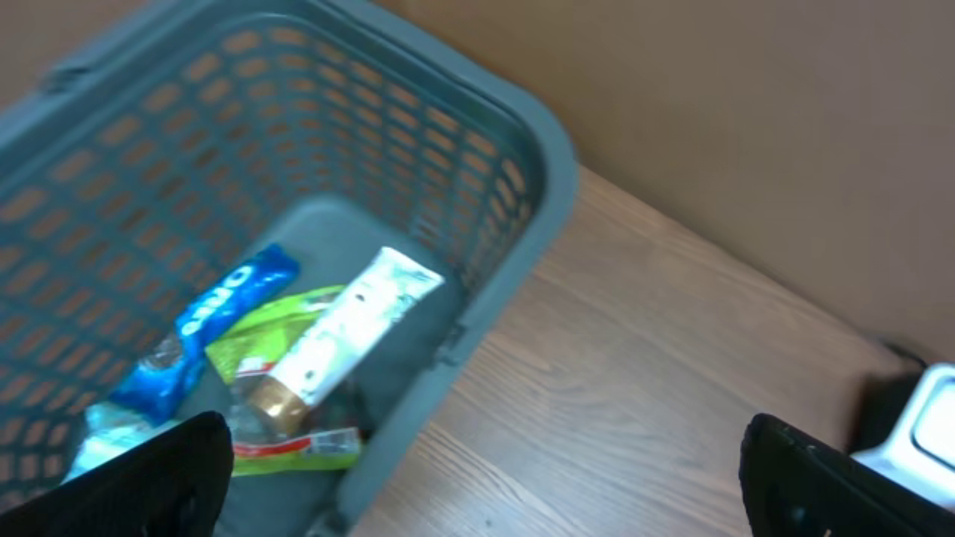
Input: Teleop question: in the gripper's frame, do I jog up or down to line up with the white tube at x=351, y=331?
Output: down
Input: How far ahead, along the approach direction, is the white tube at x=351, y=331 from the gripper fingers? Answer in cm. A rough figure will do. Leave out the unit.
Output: 30
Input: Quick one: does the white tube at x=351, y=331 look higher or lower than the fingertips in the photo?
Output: higher
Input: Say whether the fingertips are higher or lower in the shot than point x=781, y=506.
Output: higher
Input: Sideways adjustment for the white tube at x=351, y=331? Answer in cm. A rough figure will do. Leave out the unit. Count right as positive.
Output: -12
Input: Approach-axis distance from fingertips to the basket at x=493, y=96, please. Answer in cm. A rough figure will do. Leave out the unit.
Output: 26
